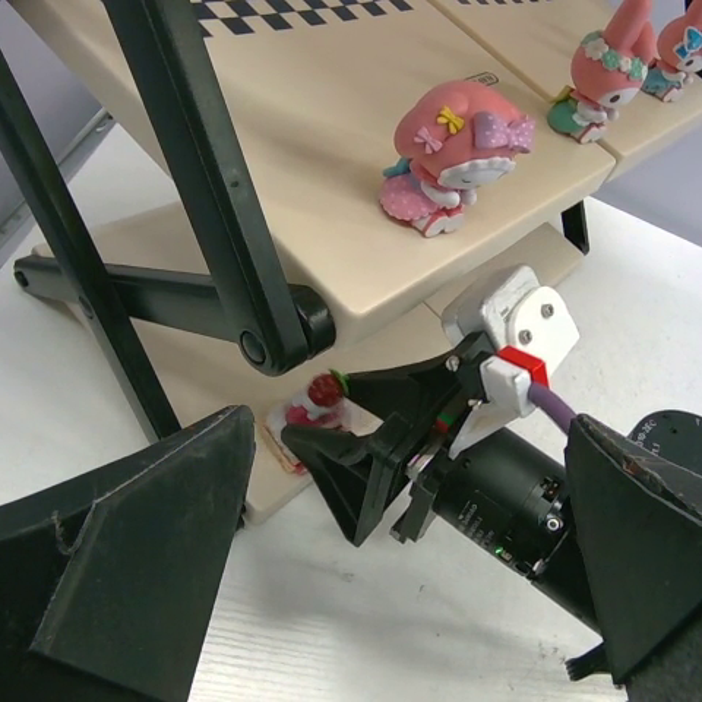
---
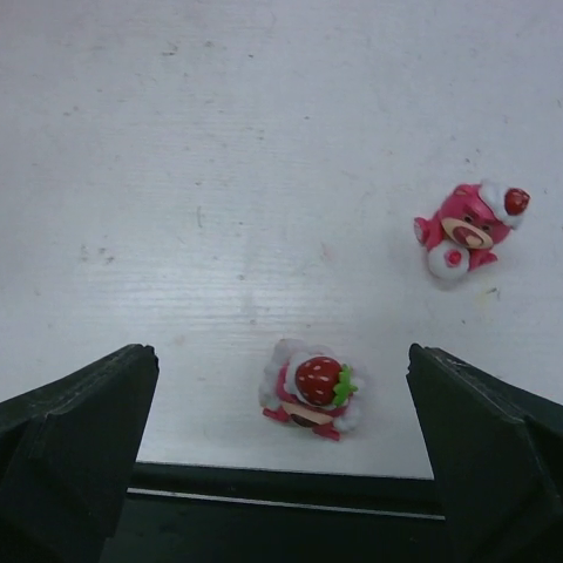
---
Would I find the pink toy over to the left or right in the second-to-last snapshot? right
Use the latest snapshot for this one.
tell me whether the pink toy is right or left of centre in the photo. right
